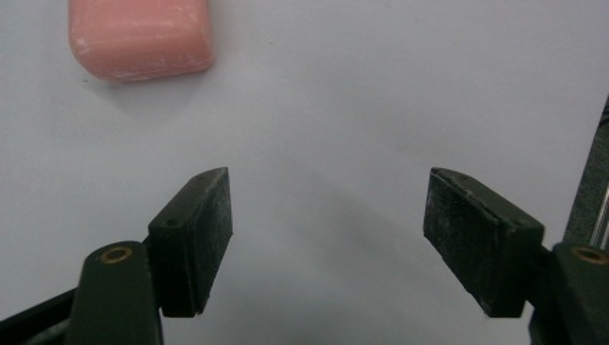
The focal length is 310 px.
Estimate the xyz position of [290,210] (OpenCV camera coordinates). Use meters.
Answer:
(-0.006, 0.016, 0.134)

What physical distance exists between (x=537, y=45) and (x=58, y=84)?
0.235m

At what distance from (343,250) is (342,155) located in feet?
0.136

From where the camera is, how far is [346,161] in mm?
140

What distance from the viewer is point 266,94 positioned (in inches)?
5.70

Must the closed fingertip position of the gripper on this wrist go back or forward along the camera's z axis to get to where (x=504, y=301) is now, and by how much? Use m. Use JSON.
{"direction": "back", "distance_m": 0.042}

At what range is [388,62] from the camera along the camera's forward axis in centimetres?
15.2

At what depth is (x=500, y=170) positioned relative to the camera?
0.143 metres

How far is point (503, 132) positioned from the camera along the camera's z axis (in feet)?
0.485

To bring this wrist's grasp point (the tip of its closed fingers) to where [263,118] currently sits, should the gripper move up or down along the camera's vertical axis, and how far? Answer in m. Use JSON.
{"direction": "up", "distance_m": 0.031}

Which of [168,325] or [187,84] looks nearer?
[168,325]

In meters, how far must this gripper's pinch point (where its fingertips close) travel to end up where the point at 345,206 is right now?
0.026

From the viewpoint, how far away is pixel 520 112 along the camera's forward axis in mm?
150

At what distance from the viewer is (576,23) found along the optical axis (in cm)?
16.4

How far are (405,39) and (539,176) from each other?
9.1cm

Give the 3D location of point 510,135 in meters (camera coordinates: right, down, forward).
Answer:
(0.098, -0.017, 0.148)

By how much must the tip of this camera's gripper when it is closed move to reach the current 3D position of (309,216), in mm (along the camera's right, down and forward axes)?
(-6, 12, 21)

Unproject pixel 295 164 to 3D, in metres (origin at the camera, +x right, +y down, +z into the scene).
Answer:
(-0.004, -0.003, 0.138)

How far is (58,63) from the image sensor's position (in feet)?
0.470

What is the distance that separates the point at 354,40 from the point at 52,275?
166 mm

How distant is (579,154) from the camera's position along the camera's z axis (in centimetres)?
14.8

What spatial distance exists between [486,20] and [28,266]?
238 mm

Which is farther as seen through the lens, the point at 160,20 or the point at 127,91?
the point at 127,91

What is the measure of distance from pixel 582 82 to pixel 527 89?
0.030m

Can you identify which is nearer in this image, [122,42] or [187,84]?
[122,42]
